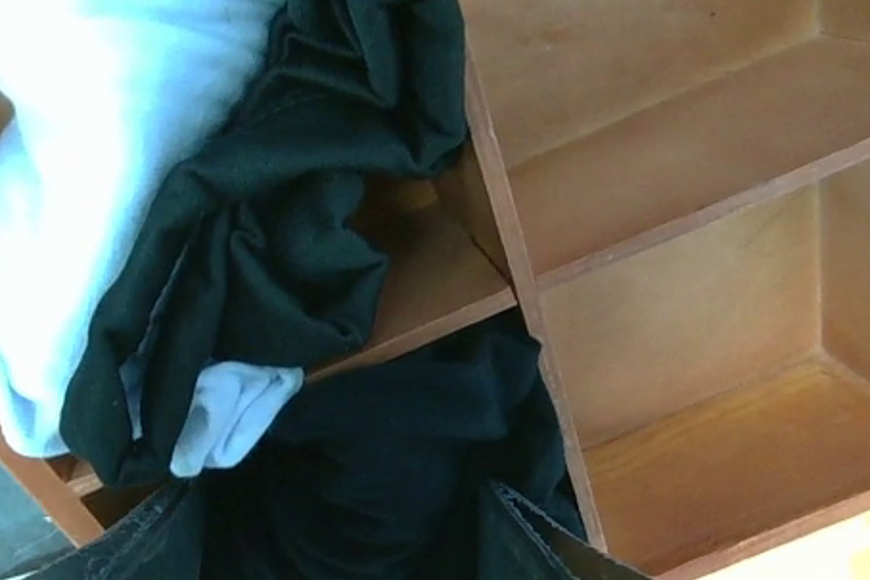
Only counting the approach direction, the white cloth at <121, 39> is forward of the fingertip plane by 1.3 cm.
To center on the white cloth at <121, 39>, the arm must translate left.
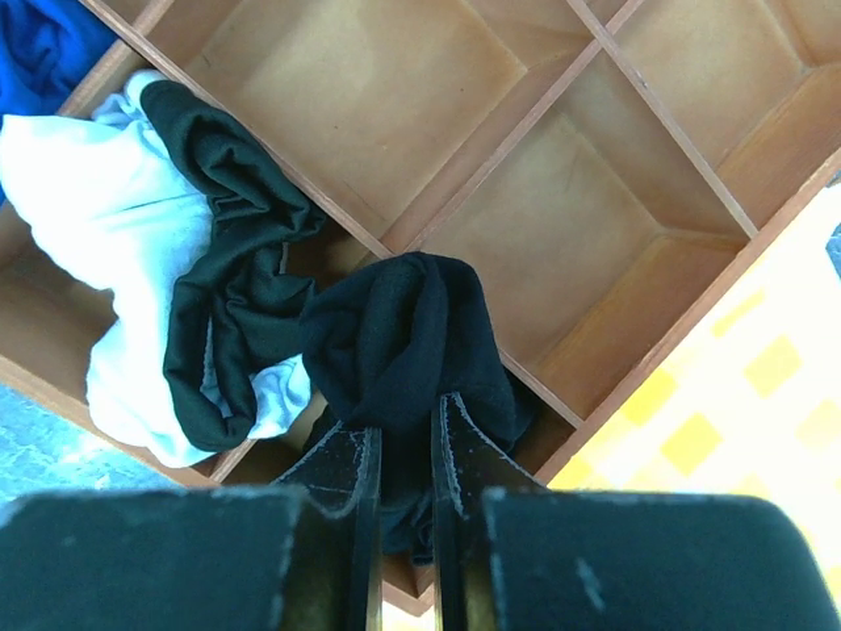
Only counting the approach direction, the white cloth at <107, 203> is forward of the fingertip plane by 1.8 cm.
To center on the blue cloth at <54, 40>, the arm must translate left.
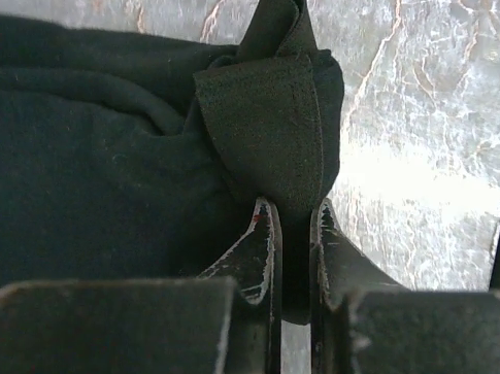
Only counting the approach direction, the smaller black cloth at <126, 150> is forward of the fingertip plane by 1.3 cm.
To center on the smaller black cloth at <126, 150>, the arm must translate left.
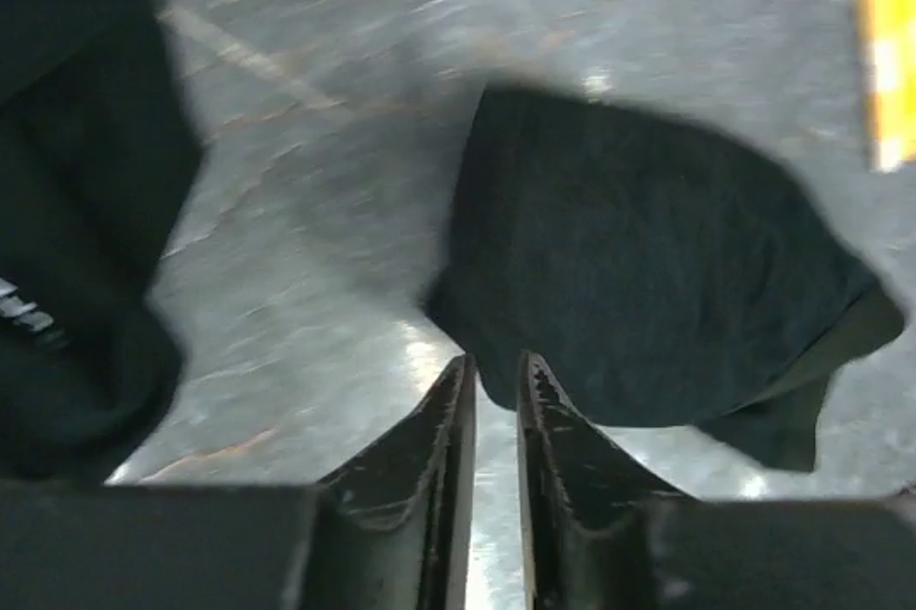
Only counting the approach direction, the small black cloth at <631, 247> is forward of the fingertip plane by 11.8 cm.
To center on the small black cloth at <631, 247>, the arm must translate right.
